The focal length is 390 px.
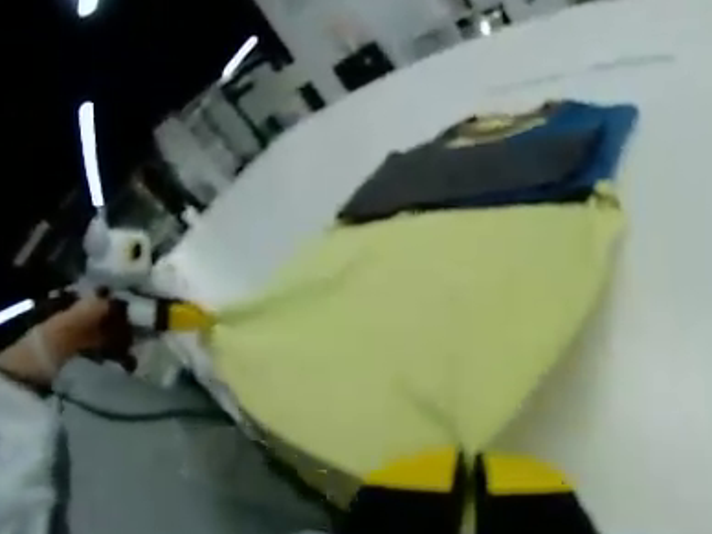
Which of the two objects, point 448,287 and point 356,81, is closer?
point 448,287

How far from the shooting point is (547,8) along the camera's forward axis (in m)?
1.735

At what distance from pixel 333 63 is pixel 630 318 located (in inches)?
129.59

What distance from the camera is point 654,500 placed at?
99 mm

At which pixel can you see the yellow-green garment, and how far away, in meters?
(426,327), 0.228 meters

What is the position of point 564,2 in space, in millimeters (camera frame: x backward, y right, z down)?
(-1654, 1115, -1623)

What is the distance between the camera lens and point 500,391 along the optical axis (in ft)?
0.546

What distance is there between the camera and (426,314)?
0.777ft

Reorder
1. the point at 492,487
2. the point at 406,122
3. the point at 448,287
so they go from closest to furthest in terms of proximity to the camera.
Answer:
the point at 492,487 → the point at 448,287 → the point at 406,122

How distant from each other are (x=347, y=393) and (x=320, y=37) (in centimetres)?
326.9

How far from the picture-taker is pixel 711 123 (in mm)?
202

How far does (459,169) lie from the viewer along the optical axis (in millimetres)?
389

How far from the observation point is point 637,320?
0.522ft

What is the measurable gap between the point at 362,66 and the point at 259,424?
284.8cm

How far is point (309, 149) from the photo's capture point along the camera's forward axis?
3.620 ft

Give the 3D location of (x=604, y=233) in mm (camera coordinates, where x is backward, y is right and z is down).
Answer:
(-202, 152, -21)

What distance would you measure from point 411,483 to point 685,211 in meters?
0.232

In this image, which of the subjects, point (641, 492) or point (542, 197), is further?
point (542, 197)
